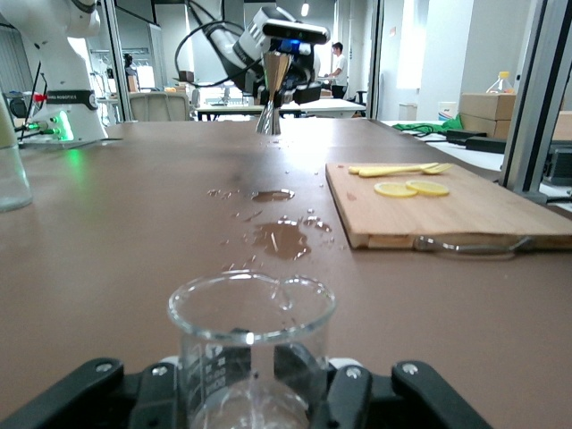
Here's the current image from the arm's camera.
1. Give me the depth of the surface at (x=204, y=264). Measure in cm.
32.2 centimeters
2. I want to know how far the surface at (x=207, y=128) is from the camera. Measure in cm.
136.5 centimeters
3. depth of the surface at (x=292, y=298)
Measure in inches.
5.5 inches
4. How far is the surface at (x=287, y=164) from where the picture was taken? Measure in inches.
29.0 inches
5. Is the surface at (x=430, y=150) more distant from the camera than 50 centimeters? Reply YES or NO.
YES
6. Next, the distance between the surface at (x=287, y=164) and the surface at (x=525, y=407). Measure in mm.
612 millimeters
